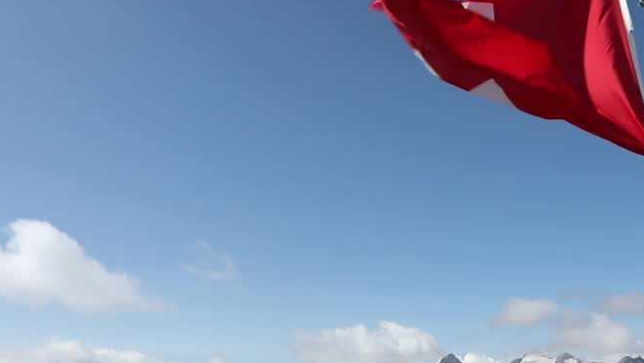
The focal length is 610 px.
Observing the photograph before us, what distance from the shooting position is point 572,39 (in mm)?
15159

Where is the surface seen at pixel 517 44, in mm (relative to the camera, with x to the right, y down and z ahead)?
(5108, -3608, 15279)

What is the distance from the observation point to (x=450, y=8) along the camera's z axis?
15.8 metres

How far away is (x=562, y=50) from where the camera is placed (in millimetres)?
15119

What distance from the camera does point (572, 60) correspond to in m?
15.0

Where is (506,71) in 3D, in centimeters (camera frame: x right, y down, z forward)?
(482, -291, 1530)

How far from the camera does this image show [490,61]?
608 inches

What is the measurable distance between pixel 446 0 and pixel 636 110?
5.72 metres

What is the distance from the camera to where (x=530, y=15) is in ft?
50.9

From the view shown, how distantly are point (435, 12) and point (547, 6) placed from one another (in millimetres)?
3038

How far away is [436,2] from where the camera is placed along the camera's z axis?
15.9 metres

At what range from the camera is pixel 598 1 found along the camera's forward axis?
15.0 m

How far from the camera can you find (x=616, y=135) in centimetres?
1346

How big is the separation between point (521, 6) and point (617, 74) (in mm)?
3351

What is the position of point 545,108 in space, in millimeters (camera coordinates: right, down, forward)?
(5669, -1887, 14777)
